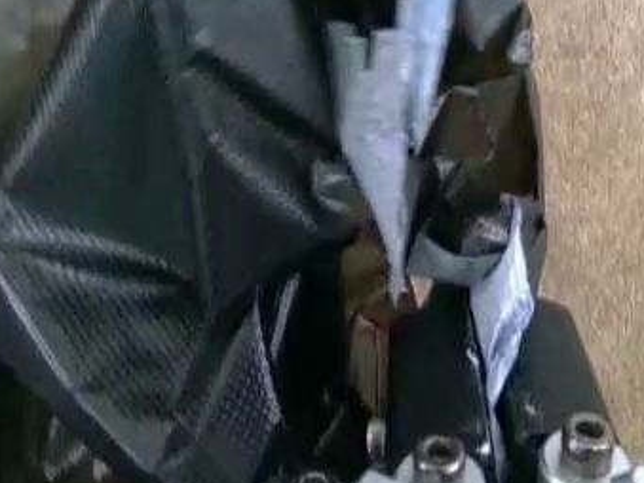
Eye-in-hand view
Operator: Depth estimate for the spot at (553, 19), please.
Robot: 416 millimetres
Operator: Depth estimate for the spot at (567, 179), please.
Robot: 379 millimetres
Operator: Depth estimate for the spot at (612, 316), please.
Robot: 345 millimetres
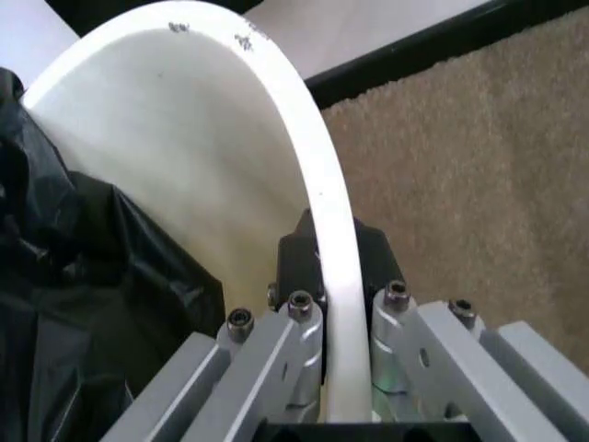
Operator: Depth estimate for the spot at (548, 185), please.
Robot: 337 millimetres
Operator: Depth estimate for the spot at (146, 133), please.
Robot: 185 millimetres
Operator: Depth estimate for the spot at (94, 60), please.
Robot: 159 millimetres
